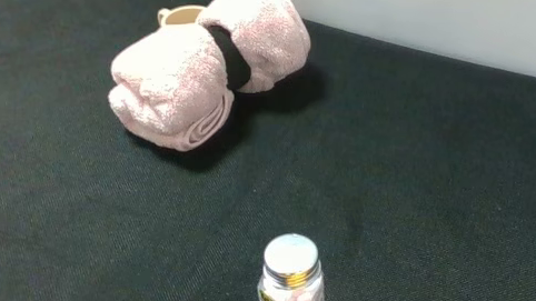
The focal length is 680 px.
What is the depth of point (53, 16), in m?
0.691
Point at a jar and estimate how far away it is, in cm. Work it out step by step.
Position in the image: (291, 279)
Opposite edges: (259, 297), (323, 297)
Apparent span = 323 − 259 = 64 px
Actual span ≈ 3.7 cm
Distance = focal length × actual span ÷ apparent span = 680 × 3.7 ÷ 64 = 39.3 cm
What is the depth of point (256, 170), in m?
0.546
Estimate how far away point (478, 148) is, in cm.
56.9
